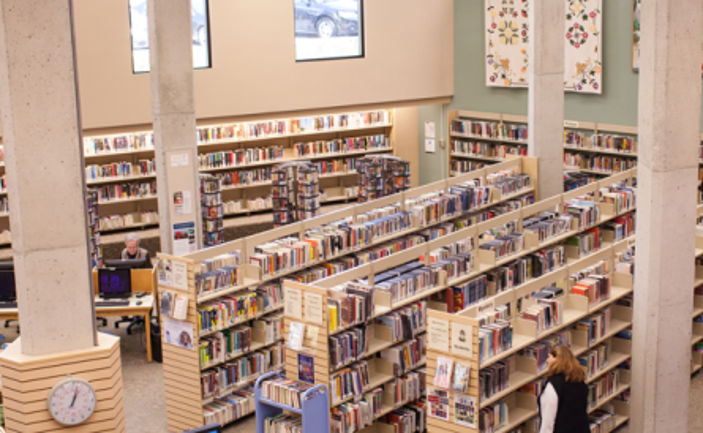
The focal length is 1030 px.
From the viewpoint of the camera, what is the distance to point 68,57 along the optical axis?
698 cm

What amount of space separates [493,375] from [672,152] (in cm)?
236

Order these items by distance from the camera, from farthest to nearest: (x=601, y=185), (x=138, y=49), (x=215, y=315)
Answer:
(x=138, y=49) > (x=601, y=185) > (x=215, y=315)

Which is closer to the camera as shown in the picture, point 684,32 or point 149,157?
point 684,32

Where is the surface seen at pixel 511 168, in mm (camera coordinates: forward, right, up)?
(14179, 2207, 666)

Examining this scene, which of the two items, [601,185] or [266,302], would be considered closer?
[266,302]

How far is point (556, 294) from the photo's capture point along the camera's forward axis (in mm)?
9559

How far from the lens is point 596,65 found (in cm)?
1704

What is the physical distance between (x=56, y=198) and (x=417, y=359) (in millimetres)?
4181

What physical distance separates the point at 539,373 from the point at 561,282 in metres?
1.11

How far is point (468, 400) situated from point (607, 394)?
237cm

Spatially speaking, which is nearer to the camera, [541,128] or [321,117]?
[541,128]

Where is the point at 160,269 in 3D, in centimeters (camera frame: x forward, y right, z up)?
(1045, -189, -52)

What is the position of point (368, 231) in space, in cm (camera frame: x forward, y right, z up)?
(1170, 20, -17)

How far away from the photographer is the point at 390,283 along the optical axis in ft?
31.8

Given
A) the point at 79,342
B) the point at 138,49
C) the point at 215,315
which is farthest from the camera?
the point at 138,49

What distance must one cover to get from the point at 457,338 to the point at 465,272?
2348 mm

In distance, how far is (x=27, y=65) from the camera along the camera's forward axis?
6860 millimetres

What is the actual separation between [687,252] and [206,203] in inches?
347

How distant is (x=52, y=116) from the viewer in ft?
22.9

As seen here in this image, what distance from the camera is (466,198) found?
42.7 feet

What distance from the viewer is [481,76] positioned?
18490 mm

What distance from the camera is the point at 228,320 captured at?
33.8 feet
